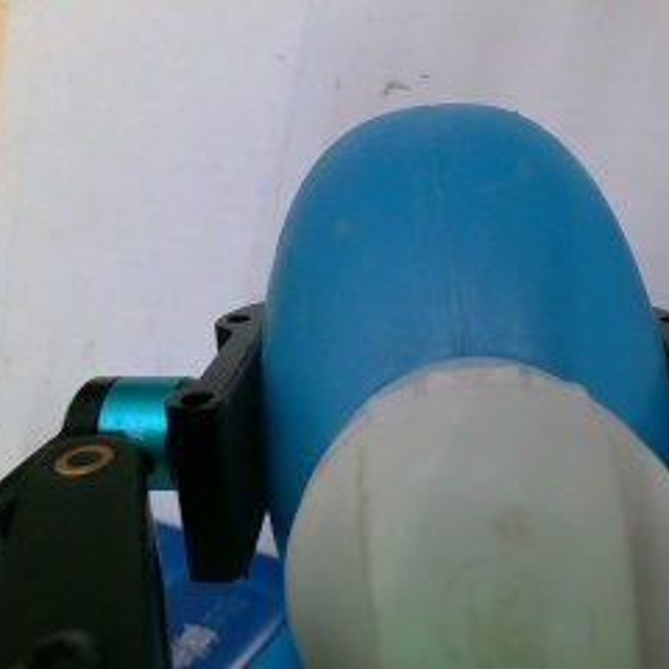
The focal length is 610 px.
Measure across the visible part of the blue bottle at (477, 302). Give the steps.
Real size ≈ 5.8 cm
Endpoints: (264, 339), (640, 275)
Size in the image = √((640 - 264)² + (339 - 275)²) = 381 px
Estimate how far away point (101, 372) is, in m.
0.389
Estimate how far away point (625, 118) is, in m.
0.325
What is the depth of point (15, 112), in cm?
38.7
